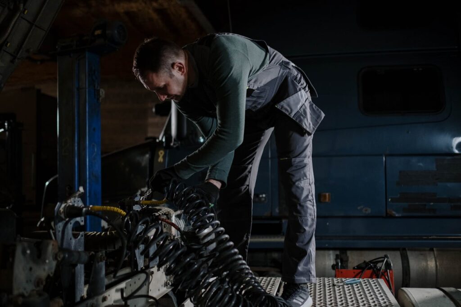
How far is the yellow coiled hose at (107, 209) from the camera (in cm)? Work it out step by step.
Edge pixels: (89, 206), (126, 212)
True size ~ 15.5 cm
Size in pixels = sqrt((126 - 89)**2 + (212 - 206)**2) = 37 px
Focal length ~ 410 px
Depth = focal length * true size / size in pixels = 410 * 15.5 / 37 = 171.8 cm
